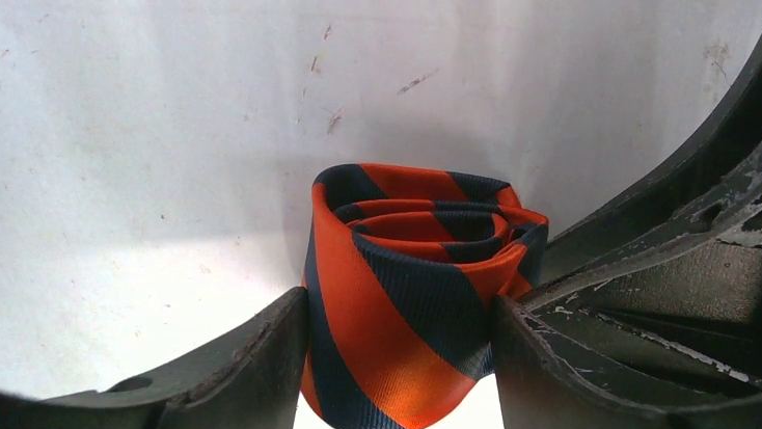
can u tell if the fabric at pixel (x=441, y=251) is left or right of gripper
Hmm, right.

